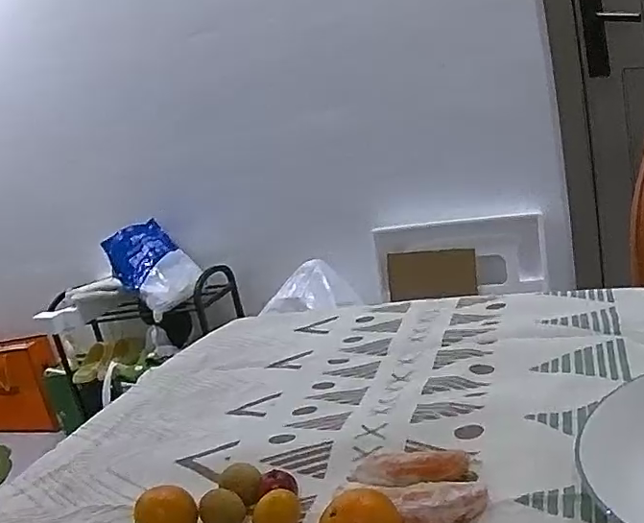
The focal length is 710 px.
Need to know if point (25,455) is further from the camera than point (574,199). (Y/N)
Y.

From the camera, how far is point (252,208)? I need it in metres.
2.10

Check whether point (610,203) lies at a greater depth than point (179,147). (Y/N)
N.

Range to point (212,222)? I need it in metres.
2.16

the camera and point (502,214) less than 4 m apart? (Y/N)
Y.

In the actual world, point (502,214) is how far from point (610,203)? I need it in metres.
0.28

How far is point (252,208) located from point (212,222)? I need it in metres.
0.15

